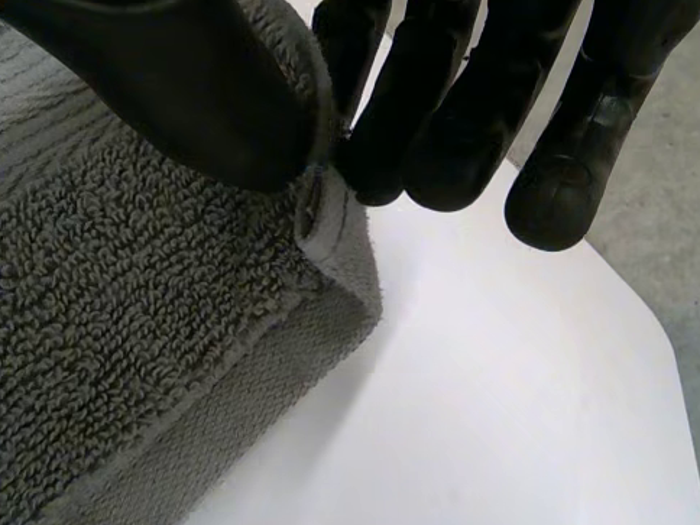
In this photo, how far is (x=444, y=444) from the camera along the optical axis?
0.229m

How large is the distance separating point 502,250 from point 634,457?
150mm

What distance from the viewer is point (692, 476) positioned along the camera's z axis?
380 millimetres

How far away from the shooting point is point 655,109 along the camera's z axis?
474 millimetres

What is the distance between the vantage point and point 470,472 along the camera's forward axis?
230mm

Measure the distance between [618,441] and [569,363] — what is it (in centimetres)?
5.2

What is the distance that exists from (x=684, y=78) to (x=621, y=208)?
0.123 meters

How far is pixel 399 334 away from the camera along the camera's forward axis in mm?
251

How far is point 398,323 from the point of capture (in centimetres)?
25.6

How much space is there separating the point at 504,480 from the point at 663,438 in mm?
205

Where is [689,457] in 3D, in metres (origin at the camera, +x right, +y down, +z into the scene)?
(0.241, 0.139, 0.396)

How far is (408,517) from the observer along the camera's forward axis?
197 mm

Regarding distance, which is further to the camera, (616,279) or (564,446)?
(616,279)

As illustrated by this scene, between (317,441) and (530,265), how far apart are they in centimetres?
26.0

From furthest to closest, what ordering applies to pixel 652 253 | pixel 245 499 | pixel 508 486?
pixel 652 253, pixel 508 486, pixel 245 499

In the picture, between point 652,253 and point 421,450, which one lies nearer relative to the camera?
point 421,450

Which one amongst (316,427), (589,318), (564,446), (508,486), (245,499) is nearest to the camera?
(245,499)

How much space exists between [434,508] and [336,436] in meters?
0.047

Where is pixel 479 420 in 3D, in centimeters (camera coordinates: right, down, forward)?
(5.8, 7.0, 25.4)

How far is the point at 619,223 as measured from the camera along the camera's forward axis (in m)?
0.527

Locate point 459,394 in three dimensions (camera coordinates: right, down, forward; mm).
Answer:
(49, 59, 255)

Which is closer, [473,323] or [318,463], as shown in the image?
[318,463]

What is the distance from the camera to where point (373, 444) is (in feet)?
0.671
